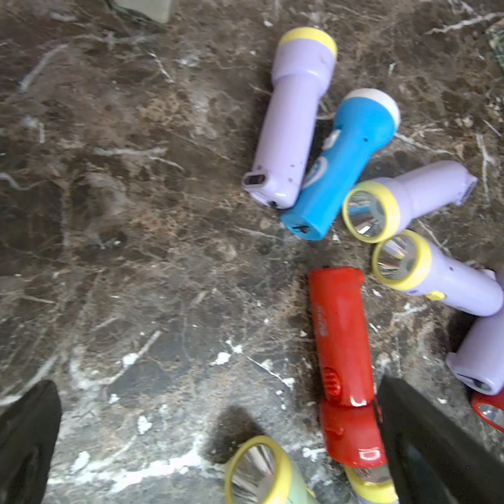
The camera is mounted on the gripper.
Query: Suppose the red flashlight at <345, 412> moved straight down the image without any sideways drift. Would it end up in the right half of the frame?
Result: Yes
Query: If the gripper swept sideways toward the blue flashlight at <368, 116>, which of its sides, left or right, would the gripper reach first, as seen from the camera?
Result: Left
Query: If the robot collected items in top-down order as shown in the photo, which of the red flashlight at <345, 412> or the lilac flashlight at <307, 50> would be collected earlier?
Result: The lilac flashlight
